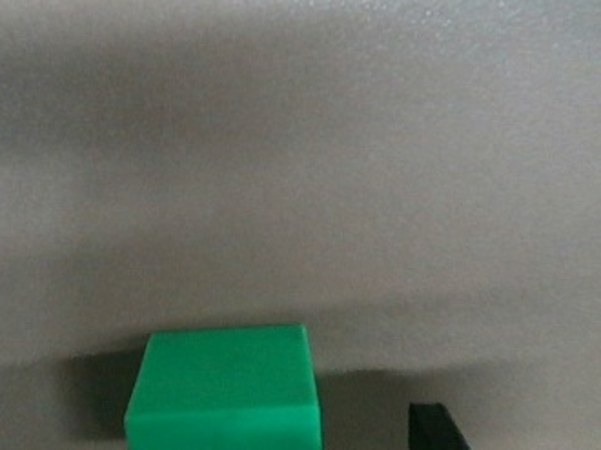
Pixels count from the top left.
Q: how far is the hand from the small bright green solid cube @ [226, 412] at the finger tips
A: The gap from the gripper tips to the small bright green solid cube @ [226, 412] is around 4.3 centimeters.
